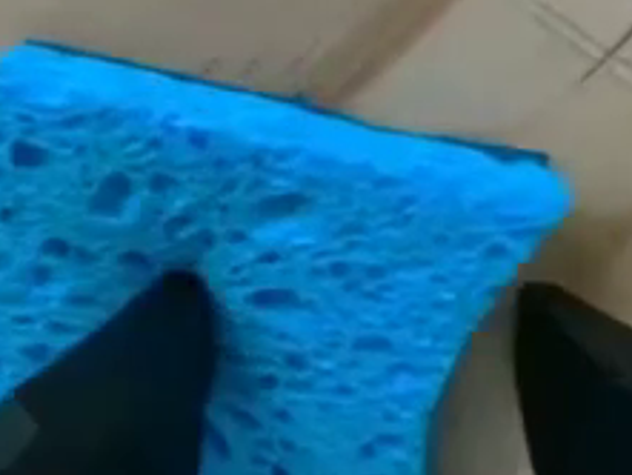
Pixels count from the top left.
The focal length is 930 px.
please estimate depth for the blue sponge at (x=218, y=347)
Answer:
9.6 centimeters.
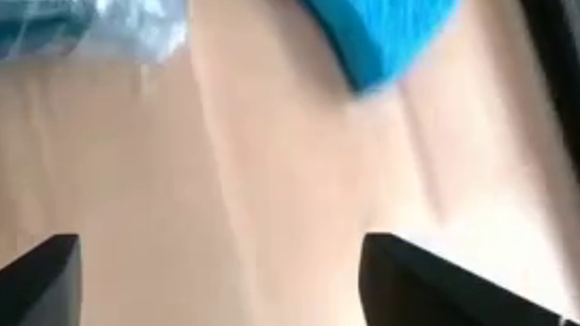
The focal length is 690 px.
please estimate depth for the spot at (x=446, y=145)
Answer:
27.3 centimeters.
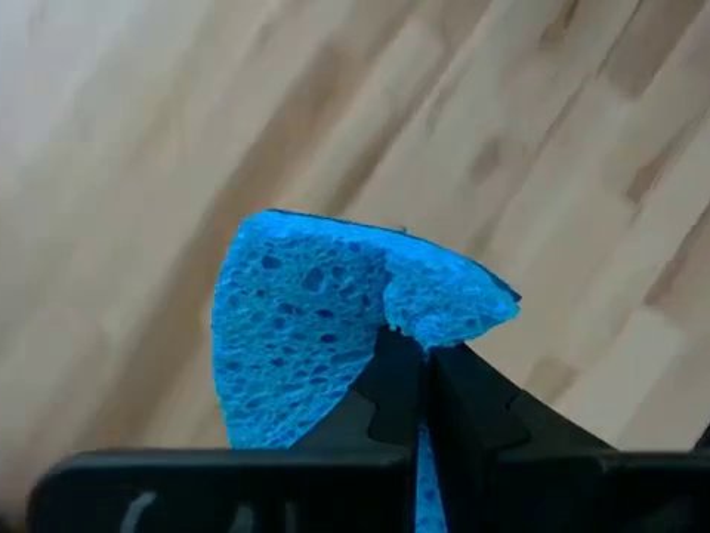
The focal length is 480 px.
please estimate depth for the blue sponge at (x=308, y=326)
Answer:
11.0 centimeters.
